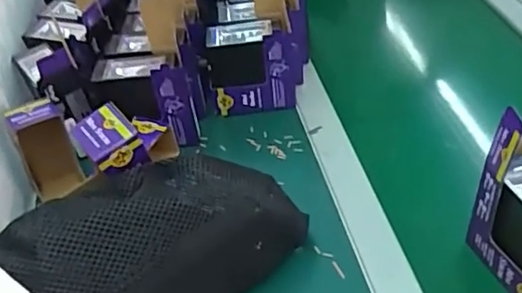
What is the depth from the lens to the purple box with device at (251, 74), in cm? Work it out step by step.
Edge pixels: (251, 21), (251, 113)
True size across the line of sight: about 10.8 cm
Apparent size = 113 - 21 = 92 px
Focal length: about 570 px
Distance from the camera = focal length * true size / apparent size = 570 * 10.8 / 92 = 66.9 cm
